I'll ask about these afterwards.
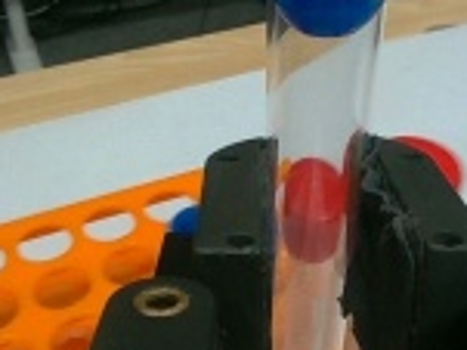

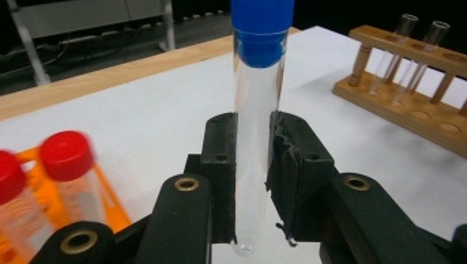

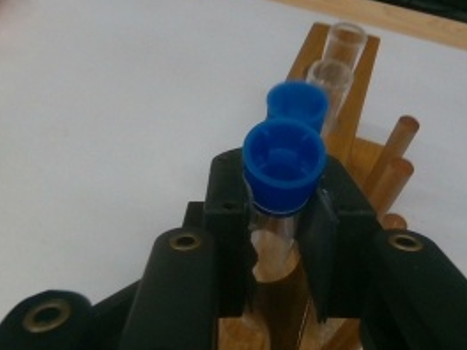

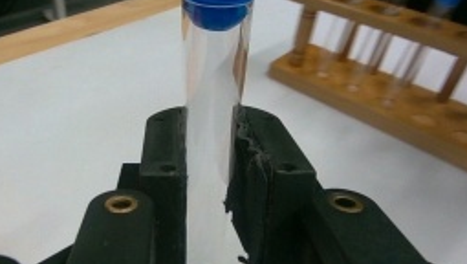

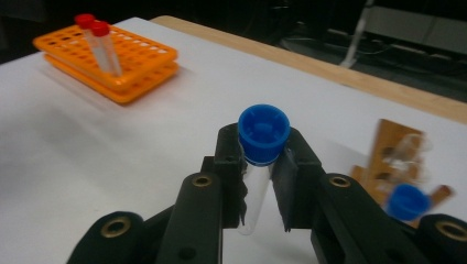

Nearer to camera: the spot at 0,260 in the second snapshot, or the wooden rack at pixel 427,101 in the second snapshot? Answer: the spot at 0,260 in the second snapshot
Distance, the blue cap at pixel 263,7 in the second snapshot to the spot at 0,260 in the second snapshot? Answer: 18.7 centimetres
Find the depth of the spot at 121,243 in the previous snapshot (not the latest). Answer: 6.0 centimetres
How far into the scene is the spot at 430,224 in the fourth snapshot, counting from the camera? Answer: 27.2 centimetres
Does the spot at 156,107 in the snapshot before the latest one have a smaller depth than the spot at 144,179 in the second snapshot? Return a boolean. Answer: false
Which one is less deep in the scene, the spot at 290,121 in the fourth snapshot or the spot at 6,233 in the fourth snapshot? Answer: the spot at 6,233 in the fourth snapshot
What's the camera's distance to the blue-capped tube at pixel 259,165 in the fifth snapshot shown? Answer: 8.5 centimetres
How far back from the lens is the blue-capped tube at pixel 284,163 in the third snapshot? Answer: 8.7 centimetres
